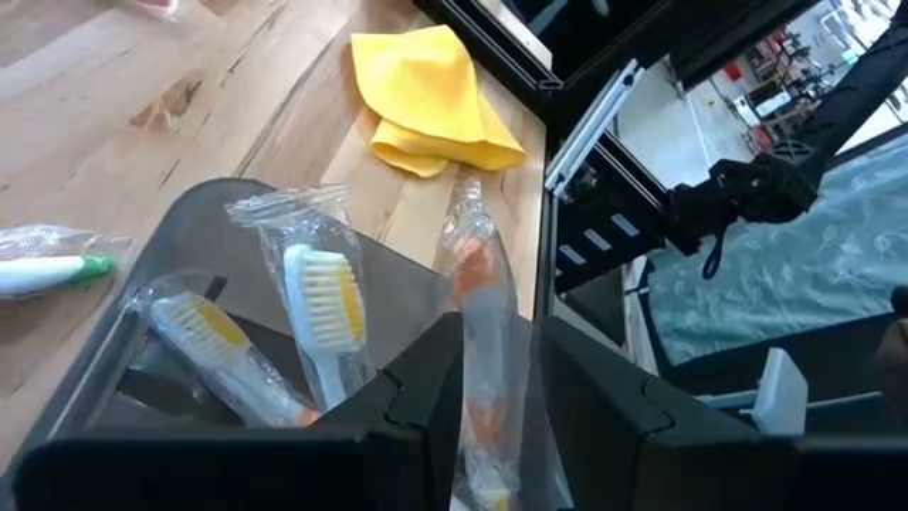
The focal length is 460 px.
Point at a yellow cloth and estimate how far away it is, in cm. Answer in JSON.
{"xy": [440, 127], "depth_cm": 34.3}
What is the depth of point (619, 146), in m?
0.58
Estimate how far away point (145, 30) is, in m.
0.24
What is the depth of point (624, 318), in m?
2.34
